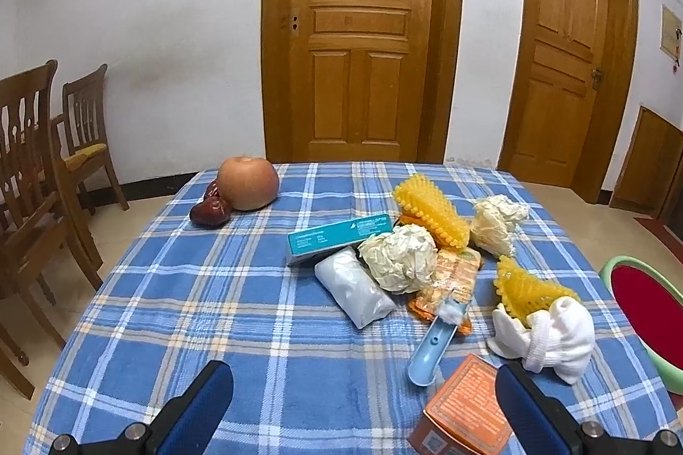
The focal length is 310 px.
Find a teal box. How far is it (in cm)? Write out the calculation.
Pixel: (312, 241)
Endpoints: (288, 249), (389, 217)
Apparent size = √((389 − 288)² + (249 − 217)²) = 106 px
True size ≈ 8.9 cm
Distance from the camera = focal length × true size / apparent size = 310 × 8.9 / 106 = 26.0 cm
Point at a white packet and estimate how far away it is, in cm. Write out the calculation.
Pixel: (340, 273)
Endpoints: (336, 301), (370, 275)
Apparent size = √((370 − 336)² + (301 − 275)²) = 43 px
True size ≈ 3.1 cm
Distance from the camera = focal length × true size / apparent size = 310 × 3.1 / 43 = 22.3 cm
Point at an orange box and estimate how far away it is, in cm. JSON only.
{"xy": [462, 431], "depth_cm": 12.7}
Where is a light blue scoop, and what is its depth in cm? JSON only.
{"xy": [425, 360], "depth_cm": 19.7}
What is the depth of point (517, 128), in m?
1.538
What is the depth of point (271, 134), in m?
1.491
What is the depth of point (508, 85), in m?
1.358
